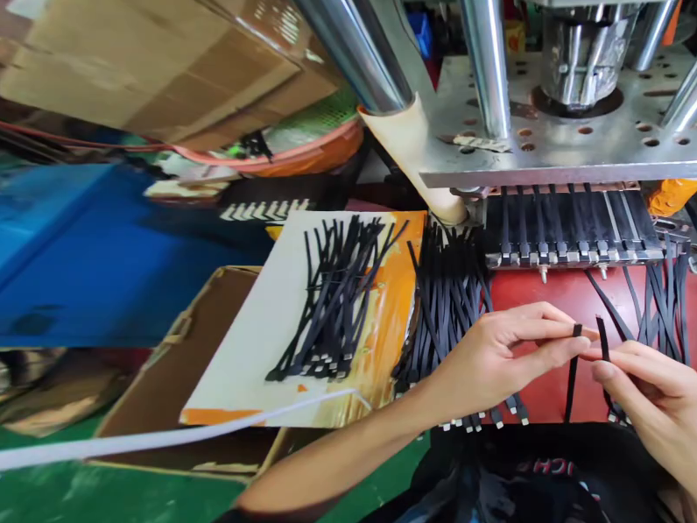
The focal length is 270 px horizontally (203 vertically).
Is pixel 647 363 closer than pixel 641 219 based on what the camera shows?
Yes

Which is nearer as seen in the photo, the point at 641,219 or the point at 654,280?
the point at 641,219

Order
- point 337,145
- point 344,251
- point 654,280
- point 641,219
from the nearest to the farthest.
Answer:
point 641,219
point 654,280
point 344,251
point 337,145

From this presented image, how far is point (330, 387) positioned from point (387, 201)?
0.75 metres

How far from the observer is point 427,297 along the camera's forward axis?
0.40 m

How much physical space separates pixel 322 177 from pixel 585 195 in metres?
0.58

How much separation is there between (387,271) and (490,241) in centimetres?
19.3

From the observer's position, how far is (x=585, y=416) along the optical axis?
23.4 centimetres

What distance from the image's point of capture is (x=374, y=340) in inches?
16.31

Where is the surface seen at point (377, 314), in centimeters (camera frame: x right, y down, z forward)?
(3.5, 9.9, 43.2)

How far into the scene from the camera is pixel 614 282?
27.0 centimetres

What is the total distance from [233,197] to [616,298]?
0.80 meters

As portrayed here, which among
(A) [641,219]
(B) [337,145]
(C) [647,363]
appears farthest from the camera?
(B) [337,145]

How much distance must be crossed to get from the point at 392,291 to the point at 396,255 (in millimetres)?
75

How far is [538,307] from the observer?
18.3 cm

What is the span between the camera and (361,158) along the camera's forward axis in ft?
2.44

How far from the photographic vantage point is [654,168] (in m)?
0.12

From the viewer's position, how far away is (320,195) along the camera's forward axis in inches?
26.46

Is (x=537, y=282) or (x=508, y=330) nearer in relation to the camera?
(x=508, y=330)

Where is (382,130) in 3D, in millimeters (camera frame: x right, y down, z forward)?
(25, -172, 294)

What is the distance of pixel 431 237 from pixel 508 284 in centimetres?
16.2

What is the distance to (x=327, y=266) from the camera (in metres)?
0.51

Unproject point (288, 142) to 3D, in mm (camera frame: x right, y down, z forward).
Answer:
(-108, -314, 688)
